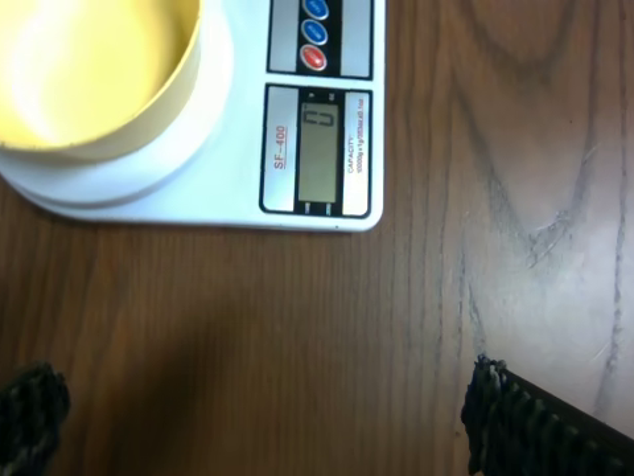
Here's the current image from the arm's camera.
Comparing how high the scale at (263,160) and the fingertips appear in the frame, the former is higher.
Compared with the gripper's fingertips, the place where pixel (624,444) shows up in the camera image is lower.
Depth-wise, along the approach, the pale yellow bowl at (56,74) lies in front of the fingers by 0.15 metres.
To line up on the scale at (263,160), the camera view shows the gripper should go up.
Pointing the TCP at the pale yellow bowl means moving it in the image up.
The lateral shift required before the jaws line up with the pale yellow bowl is 0.10 metres left.
